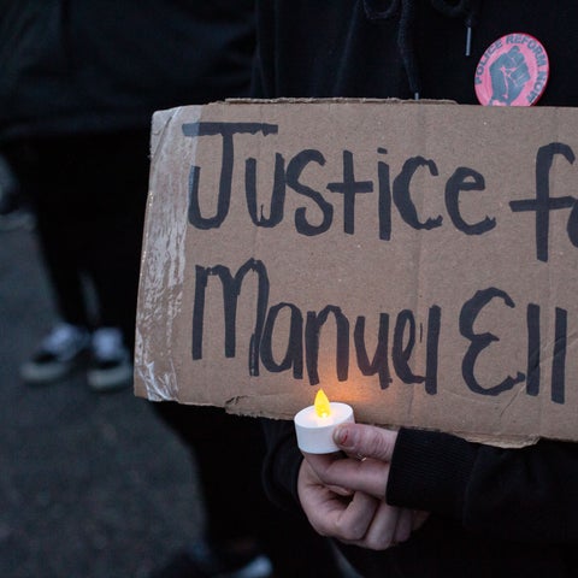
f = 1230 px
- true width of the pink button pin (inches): 2.1
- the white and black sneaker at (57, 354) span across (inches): 3.4
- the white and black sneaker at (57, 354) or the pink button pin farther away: white and black sneaker
